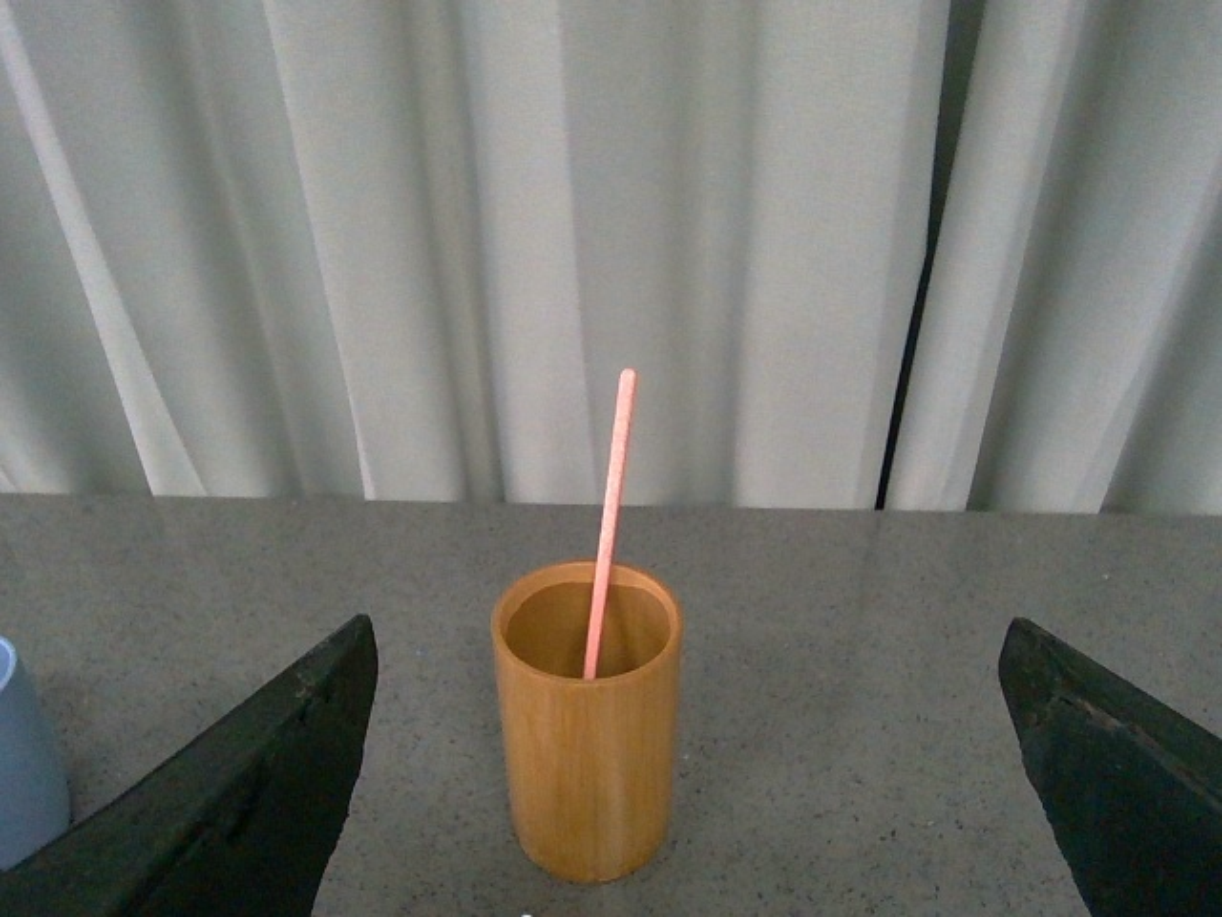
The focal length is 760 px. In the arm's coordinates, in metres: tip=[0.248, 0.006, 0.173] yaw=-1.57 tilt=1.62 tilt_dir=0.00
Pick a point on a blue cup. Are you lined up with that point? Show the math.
Blue cup: pixel (35, 812)
Where the gripper would land if it went straight down: below the image
Offset right in the image ≈ -0.297 m
Offset up in the image ≈ 0.171 m
Image right, in the arm's axes = (cos(yaw), sin(yaw)) = (cos(-1.57), sin(-1.57)) = (0.001, -1.000)
Image up, in the arm's axes = (-sin(yaw), cos(yaw)) = (1.000, 0.001)
Move = offset right × image right + offset up × image up = -0.297 × (0.001, -1.000) + 0.171 × (1.000, 0.001) = (0.171, 0.297) m
Target = tip + move = (0.248, 0.006) + (0.171, 0.297) = (0.419, 0.303) m
Length of the move = √(0.171² + 0.297²) = 0.343 m
Lined up (within 0.02 m)? 0.343 ≥ 0.02, so no
